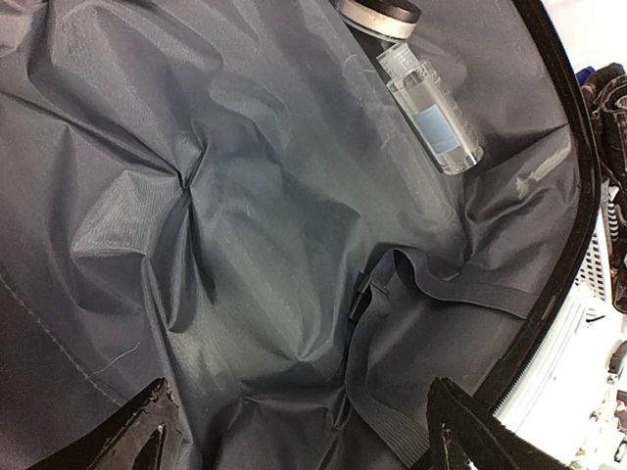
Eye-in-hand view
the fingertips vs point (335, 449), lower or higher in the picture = higher
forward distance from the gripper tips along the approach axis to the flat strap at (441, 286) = 13 centimeters
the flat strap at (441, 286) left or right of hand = right
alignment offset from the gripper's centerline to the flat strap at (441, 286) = 10 centimeters to the right, then 5 centimeters down
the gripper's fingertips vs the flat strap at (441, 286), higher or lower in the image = lower
